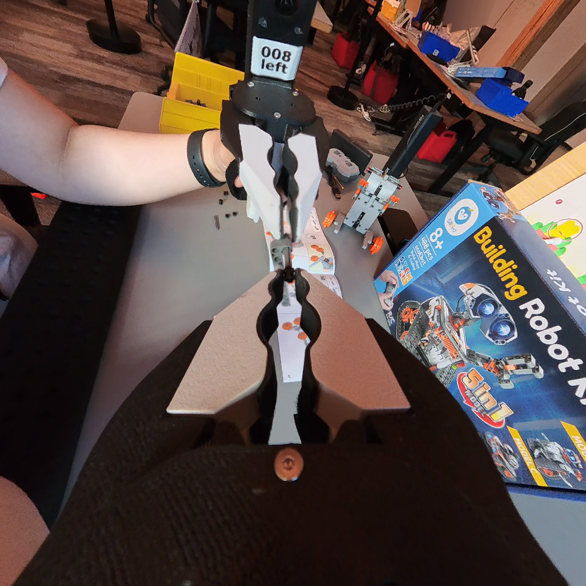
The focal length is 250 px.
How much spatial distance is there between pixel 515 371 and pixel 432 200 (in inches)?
99.42

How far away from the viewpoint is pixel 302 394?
1.084ft

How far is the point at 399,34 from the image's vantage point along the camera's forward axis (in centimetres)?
241.6

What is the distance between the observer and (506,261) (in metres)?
0.26

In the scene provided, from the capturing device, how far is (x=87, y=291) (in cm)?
30.2

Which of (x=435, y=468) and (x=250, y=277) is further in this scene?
(x=250, y=277)

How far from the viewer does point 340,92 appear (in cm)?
292.2

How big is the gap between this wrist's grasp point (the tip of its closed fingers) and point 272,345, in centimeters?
22.5

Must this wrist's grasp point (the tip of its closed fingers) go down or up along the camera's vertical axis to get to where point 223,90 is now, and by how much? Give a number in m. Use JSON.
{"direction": "up", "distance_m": 0.477}

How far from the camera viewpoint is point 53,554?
0.04 metres

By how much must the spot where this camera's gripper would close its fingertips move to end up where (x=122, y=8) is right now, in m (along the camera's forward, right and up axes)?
(2.343, -1.726, 2.874)

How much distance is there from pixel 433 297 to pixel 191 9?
5.395ft

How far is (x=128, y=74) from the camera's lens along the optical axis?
6.283 feet

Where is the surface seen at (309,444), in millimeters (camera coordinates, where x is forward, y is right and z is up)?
(53, 4, -33)

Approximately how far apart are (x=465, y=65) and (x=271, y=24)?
2658 millimetres

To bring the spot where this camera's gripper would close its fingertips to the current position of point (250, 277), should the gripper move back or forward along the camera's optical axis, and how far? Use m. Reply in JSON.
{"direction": "forward", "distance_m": 0.255}

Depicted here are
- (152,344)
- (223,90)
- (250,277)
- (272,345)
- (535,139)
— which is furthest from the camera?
(535,139)

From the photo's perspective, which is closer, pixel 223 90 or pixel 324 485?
pixel 324 485

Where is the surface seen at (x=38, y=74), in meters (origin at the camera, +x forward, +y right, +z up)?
(1.605, -1.658, 1.429)

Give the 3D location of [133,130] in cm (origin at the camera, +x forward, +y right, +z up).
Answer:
(51.5, -33.4, 34.0)

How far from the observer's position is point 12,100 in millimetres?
259

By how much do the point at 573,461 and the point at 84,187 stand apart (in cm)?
59.0

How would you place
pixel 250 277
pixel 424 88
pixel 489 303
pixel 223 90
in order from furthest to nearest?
pixel 424 88 → pixel 223 90 → pixel 250 277 → pixel 489 303

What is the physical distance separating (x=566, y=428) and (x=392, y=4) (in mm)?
4280

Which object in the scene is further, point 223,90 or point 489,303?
point 223,90

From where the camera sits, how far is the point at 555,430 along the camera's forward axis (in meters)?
0.22

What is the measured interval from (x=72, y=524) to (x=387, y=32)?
3.98 metres
